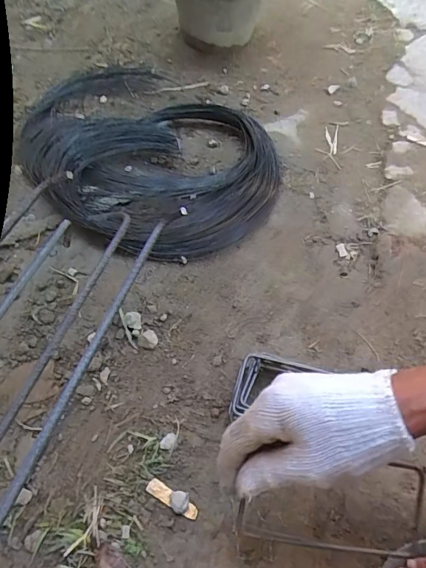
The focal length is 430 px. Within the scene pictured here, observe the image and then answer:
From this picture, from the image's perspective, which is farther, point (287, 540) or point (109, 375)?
point (109, 375)

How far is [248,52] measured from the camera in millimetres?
936

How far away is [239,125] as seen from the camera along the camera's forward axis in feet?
2.546

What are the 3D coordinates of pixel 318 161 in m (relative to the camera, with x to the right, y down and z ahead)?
(0.180, -0.209, 0.747)

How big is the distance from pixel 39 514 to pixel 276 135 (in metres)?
0.670

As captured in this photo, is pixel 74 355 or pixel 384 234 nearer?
pixel 74 355

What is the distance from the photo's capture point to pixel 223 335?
1.848 ft

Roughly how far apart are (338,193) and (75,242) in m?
0.416

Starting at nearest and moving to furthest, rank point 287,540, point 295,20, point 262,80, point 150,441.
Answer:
point 287,540 → point 150,441 → point 262,80 → point 295,20

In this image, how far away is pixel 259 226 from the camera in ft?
2.173

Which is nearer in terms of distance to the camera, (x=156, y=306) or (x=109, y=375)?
(x=109, y=375)

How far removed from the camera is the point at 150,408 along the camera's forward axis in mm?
505

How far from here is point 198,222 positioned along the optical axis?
2.155ft

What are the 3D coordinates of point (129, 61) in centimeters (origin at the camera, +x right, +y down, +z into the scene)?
(-16.9, -45.0, 88.1)

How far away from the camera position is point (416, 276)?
1.986 ft

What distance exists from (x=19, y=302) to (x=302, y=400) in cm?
42.2

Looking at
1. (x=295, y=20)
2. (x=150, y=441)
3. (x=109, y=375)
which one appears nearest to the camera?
(x=150, y=441)

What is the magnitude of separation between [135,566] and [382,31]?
1.099 meters

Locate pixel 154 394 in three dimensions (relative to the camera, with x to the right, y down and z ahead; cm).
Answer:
(-6.9, 13.1, 51.5)

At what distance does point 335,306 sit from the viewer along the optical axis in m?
0.583

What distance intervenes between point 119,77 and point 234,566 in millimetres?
811

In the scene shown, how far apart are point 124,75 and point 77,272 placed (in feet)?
1.482

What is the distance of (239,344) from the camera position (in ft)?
1.820
